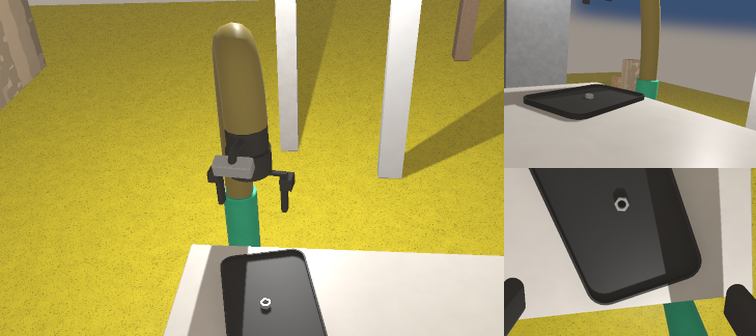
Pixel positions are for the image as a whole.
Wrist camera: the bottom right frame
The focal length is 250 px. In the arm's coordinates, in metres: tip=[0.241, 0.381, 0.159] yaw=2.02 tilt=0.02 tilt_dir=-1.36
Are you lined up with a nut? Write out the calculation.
Nut: pixel (623, 208)
Going straight down, the gripper lands at: (630, 208)
Offset right in the image ~ -0.010 m
Offset up in the image ~ 0.002 m
Image right, in the arm's axes = (cos(yaw), sin(yaw)) = (cos(2.02), sin(2.02)) = (-0.434, 0.901)
Image up, in the arm's axes = (-sin(yaw), cos(yaw)) = (-0.901, -0.434)
Move = offset right * image right + offset up * image up = -0.010 * (-0.434, 0.901) + 0.002 * (-0.901, -0.434) = (0.003, -0.010) m
Goal = tip + move = (0.241, 0.381) + (0.003, -0.010) = (0.244, 0.371) m
Length of the move = sqrt(0.003**2 + (-0.010)**2) = 0.010 m
Lined up (within 0.02 m)? 0.010 < 0.02, so yes
